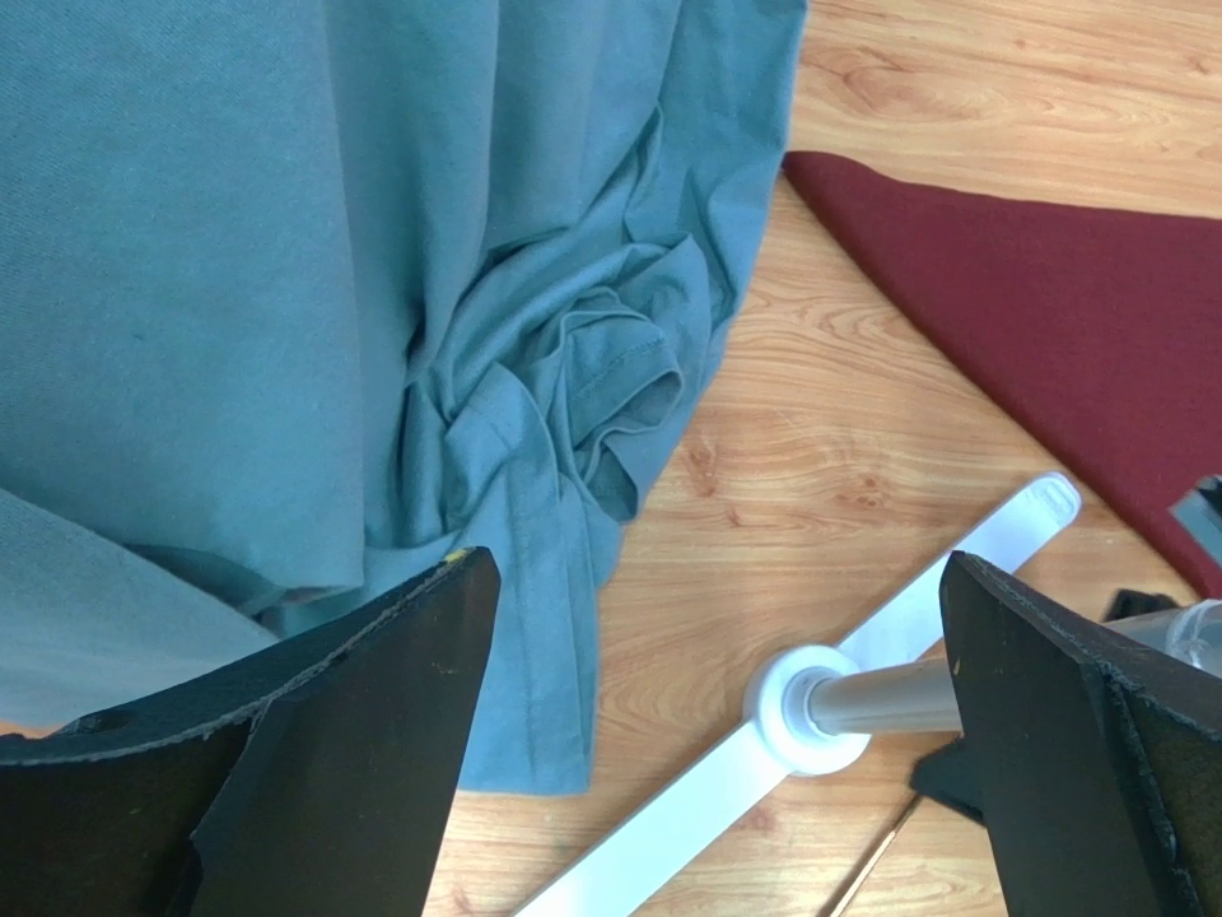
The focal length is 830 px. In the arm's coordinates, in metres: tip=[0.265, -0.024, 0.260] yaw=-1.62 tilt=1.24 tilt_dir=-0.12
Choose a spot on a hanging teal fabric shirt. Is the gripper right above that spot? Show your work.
Hanging teal fabric shirt: pixel (182, 248)
Spot straight below the gripper: (605, 692)
Error right in the picture ≈ -0.108 m
Error up in the picture ≈ 0.064 m
Picture right, in the arm's axes = (cos(yaw), sin(yaw)) = (cos(-1.62), sin(-1.62)) = (-0.049, -0.999)
Picture up, in the arm's axes = (-sin(yaw), cos(yaw)) = (0.999, -0.049)
Move = error right × picture right + error up × picture up = -0.108 × (-0.049, -0.999) + 0.064 × (0.999, -0.049) = (0.069, 0.105) m
New position = tip + move = (0.265, -0.024) + (0.069, 0.105) = (0.334, 0.081) m
Distance to move = √(0.069² + 0.105²) = 0.126 m
Lined up (within 0.02 m)? 0.126 ≥ 0.02, so no
